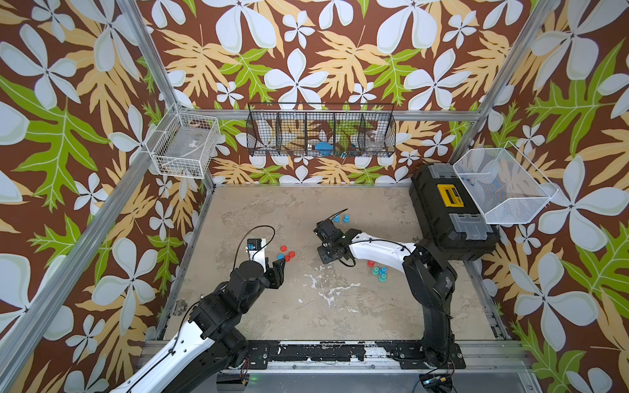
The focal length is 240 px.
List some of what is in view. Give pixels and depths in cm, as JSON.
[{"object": "white mesh basket", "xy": [507, 191], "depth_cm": 83.1}, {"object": "black wire basket", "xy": [307, 129], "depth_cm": 99.0}, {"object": "black toolbox", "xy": [451, 224], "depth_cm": 86.2}, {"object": "white wire basket", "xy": [183, 145], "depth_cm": 87.0}, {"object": "black base rail", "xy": [403, 355], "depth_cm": 75.5}]
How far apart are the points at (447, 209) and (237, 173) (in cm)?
95.7
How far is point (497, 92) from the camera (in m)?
0.869
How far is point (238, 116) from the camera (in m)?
0.924
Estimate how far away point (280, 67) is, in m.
0.824
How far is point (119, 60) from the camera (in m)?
0.683
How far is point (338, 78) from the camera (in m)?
0.860
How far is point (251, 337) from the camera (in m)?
0.794
